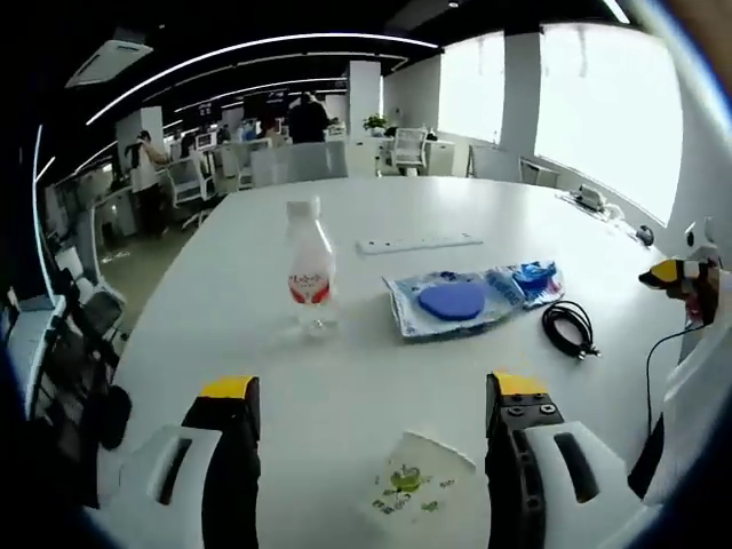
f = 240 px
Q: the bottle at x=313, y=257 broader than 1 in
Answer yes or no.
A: yes
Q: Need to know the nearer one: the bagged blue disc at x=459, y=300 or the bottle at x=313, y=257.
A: bottle
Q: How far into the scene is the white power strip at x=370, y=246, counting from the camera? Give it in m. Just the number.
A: 0.484
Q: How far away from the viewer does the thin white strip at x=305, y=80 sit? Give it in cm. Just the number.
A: 420.3
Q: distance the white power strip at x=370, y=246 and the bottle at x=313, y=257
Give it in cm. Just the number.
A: 26.1
